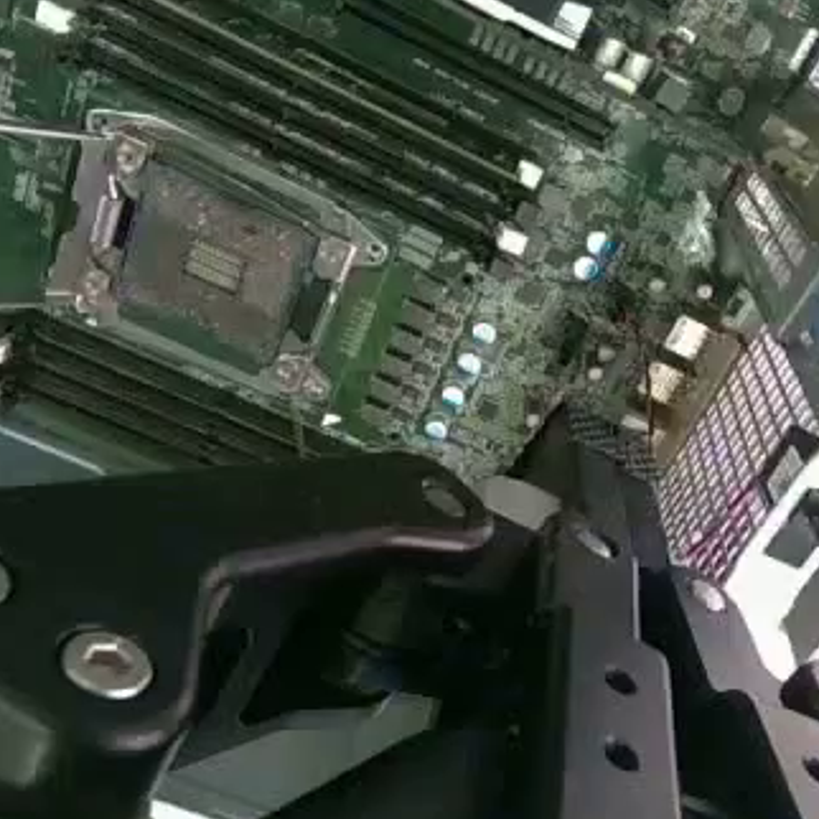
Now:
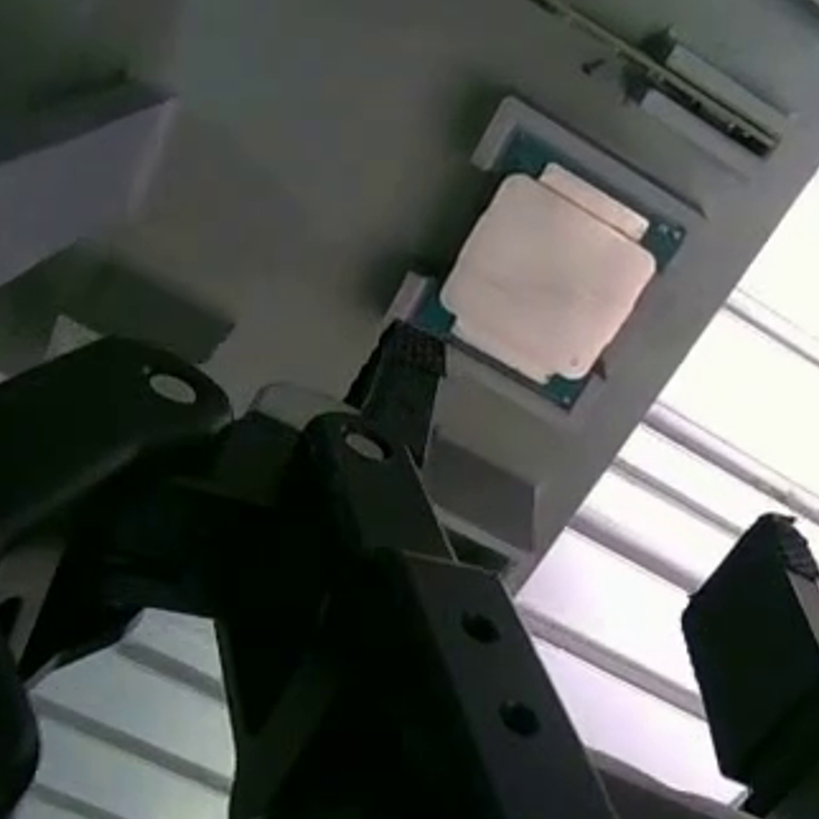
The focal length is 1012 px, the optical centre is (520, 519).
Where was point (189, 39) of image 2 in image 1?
out of view
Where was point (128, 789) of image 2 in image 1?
out of view
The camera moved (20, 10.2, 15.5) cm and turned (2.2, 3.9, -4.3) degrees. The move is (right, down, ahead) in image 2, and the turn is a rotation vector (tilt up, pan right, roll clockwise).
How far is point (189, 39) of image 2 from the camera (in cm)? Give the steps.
In image 1: out of view, so can't triangulate
Depth ≈ 23.2 cm
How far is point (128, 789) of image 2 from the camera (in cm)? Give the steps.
In image 1: out of view, so can't triangulate
Depth ≈ 35.7 cm
